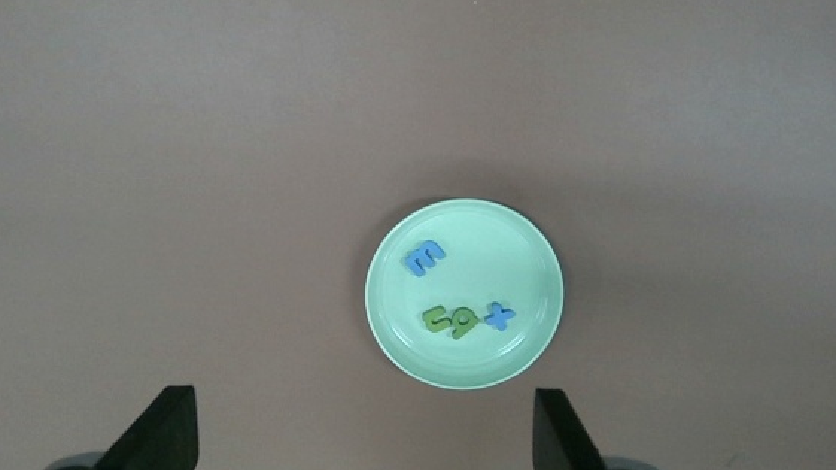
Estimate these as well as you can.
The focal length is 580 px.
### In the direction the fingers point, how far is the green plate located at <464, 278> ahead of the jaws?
That'd be 43.5 centimetres.

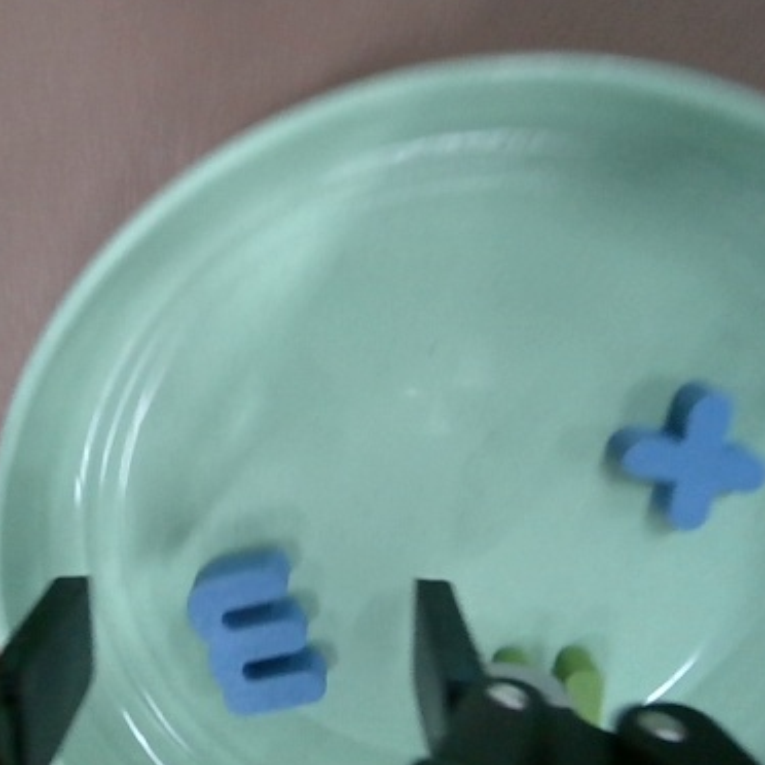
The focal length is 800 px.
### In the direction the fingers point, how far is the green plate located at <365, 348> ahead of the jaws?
That'd be 0.5 centimetres.

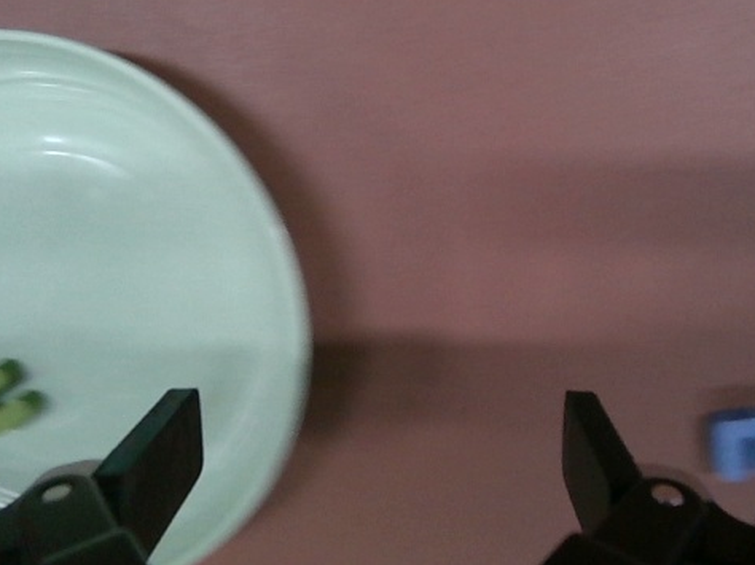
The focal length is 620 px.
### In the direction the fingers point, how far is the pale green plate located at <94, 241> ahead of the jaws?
That'd be 6.2 centimetres.

